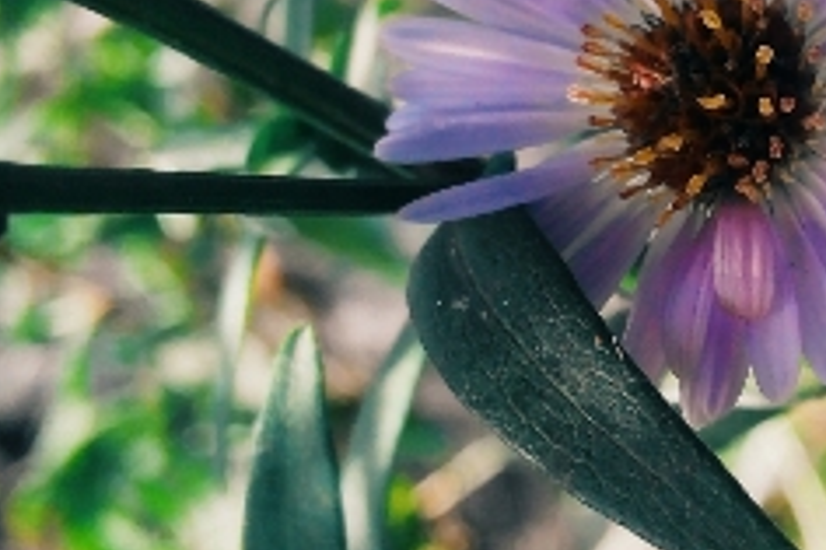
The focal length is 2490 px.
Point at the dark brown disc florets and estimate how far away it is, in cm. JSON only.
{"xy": [705, 85], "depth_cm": 12.5}
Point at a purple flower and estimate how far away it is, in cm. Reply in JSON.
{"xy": [743, 75], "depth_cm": 12.4}
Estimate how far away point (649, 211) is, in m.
0.12
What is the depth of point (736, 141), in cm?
12.5
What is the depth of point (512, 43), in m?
0.12
